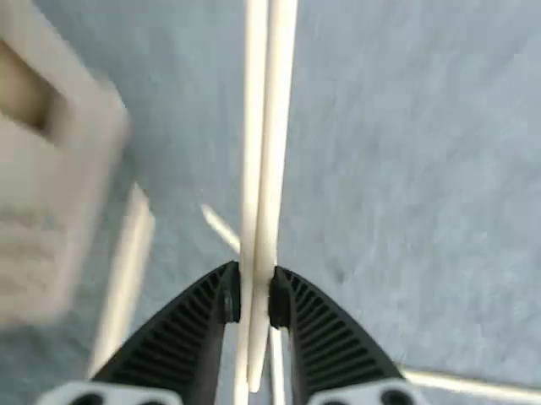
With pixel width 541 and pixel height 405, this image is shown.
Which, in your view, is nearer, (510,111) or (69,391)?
(69,391)

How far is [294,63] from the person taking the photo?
25.4cm

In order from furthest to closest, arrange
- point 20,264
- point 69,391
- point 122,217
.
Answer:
point 122,217, point 20,264, point 69,391

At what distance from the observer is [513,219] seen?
25.2cm

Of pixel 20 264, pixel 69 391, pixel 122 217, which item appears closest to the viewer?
pixel 69 391

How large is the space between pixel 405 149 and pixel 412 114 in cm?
2.5

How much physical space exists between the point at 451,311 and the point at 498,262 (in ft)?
0.147

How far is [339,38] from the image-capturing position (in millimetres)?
257

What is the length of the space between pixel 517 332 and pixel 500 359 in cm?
2.0

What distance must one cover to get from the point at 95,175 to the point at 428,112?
215 mm

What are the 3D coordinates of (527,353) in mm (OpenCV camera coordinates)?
(157, 96, 242)

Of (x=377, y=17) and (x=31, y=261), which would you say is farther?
(x=377, y=17)

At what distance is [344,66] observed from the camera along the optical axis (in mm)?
256

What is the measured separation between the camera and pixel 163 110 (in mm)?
247

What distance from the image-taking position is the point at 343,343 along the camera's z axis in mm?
89

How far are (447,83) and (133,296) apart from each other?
246 millimetres

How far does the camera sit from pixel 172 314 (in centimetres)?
9.7

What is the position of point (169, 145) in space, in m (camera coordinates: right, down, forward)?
(-0.071, -0.037, 0.246)

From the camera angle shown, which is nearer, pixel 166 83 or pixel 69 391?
pixel 69 391

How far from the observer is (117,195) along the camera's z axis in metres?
0.241

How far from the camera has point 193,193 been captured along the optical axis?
0.799ft

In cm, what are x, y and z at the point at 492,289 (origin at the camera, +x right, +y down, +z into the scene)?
(13.6, 5.6, 24.6)

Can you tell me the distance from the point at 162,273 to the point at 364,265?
12.7 centimetres
